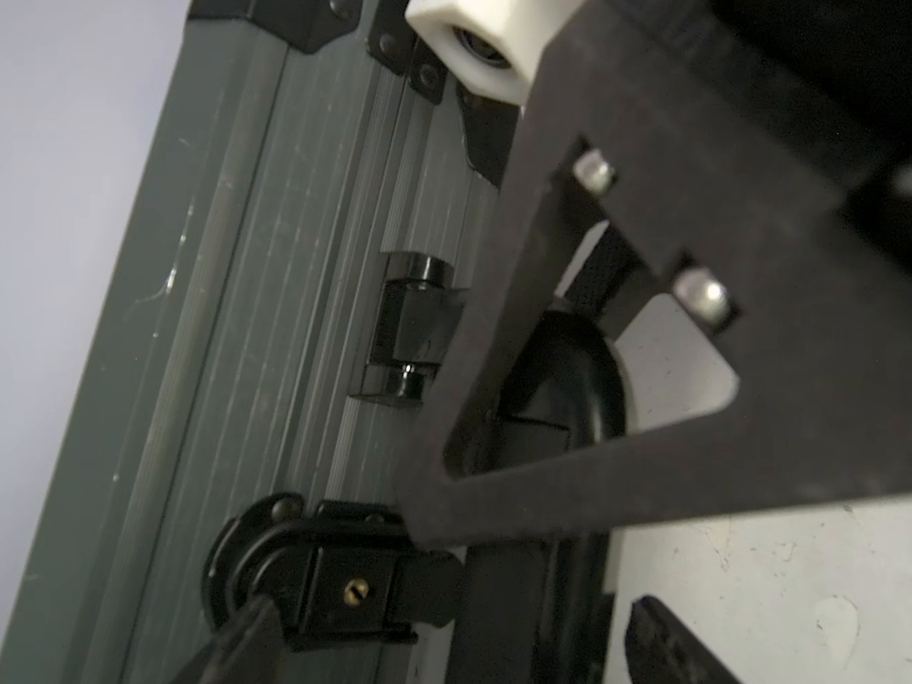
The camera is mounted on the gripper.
Q: Is the gripper more to the left than the black latch at [340, 588] is? Yes or no?
A: No.
Q: What's the forward offset of the black latch at [340, 588] from the fingertips along the tool axis?
A: 1.1cm.
